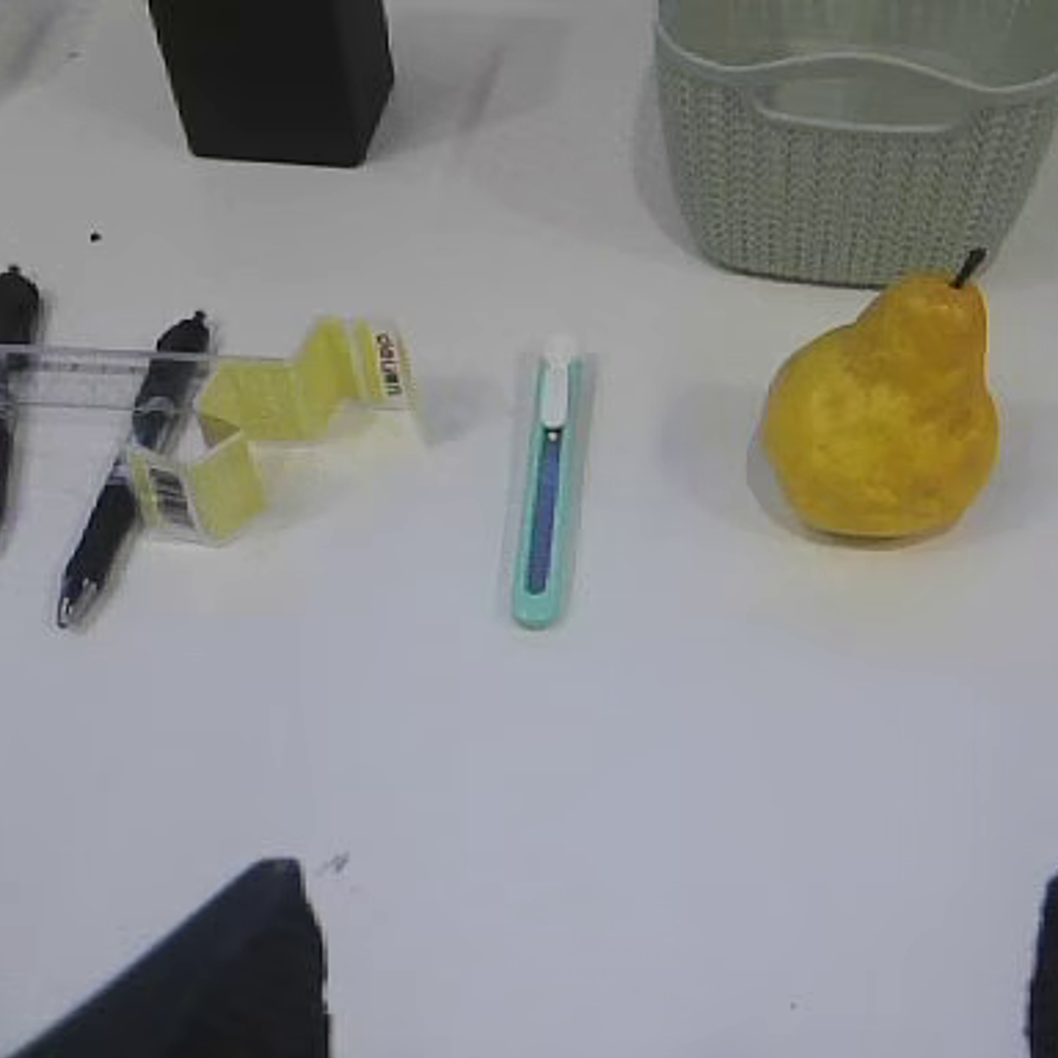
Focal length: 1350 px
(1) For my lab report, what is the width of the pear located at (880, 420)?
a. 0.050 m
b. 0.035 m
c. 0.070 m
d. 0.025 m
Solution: c
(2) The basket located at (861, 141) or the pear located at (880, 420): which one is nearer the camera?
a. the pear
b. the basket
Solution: a
